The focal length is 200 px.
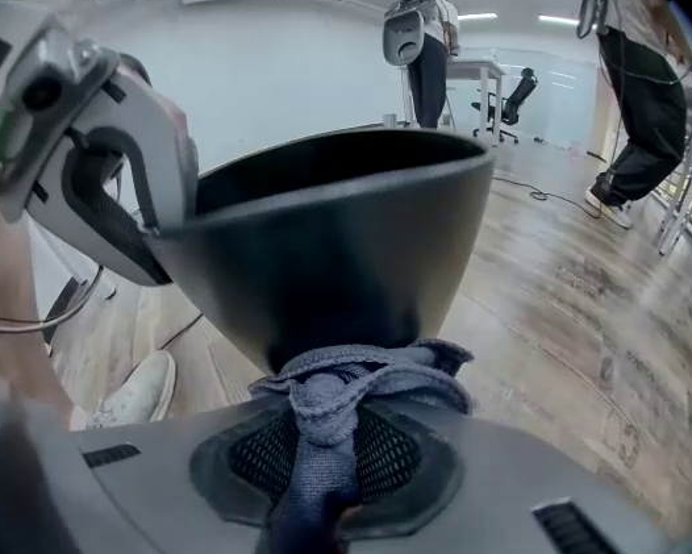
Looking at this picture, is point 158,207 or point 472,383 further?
point 472,383

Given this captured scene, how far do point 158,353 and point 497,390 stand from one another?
1.804ft

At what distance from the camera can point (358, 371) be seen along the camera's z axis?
0.095m

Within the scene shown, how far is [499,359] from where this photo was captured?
0.765ft

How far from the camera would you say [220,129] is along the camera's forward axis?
2161mm

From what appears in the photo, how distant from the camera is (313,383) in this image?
0.092 meters

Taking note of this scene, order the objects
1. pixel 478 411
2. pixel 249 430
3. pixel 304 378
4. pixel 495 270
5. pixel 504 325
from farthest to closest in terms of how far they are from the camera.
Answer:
1. pixel 495 270
2. pixel 504 325
3. pixel 478 411
4. pixel 304 378
5. pixel 249 430

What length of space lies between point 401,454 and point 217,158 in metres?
3.489

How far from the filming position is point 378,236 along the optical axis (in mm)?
58

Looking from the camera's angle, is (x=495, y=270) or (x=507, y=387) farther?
(x=495, y=270)

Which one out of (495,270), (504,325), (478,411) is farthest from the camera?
(495,270)

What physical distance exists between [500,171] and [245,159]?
4.288 feet

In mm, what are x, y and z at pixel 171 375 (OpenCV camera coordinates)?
(-298, 166, 243)

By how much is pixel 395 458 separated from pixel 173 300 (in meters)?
0.582

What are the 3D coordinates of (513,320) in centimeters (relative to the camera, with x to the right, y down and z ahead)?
(28.0, 6.6, 27.4)

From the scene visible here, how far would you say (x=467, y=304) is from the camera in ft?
1.024

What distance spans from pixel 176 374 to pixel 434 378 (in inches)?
15.78

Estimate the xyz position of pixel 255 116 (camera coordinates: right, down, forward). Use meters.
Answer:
(-1.268, -2.398, 2.340)

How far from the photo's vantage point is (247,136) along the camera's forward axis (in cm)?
244.1

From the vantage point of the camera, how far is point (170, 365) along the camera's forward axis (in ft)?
0.833

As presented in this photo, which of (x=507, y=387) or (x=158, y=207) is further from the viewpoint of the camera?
(x=507, y=387)

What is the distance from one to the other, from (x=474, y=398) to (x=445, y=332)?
0.338 ft

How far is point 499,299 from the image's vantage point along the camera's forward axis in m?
0.310
